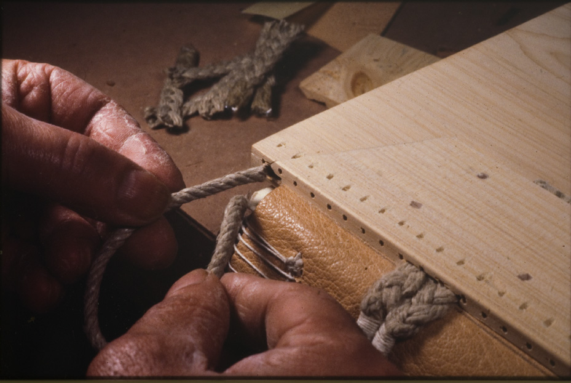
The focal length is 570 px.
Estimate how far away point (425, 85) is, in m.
0.202
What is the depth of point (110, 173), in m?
0.153
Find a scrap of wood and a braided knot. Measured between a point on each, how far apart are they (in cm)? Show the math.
Scrap of wood: at (363, 70), depth ≈ 30.1 cm
Braided knot: at (231, 82), depth ≈ 29.2 cm
Gap in the image plane ≈ 6.9 cm
Depth gap = 30.1 - 29.2 = 0.9 cm
Total distance = √(gap in the image plane² + depth gap²) = √(6.9² + 0.9²) = 7.0 cm
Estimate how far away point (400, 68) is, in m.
0.296
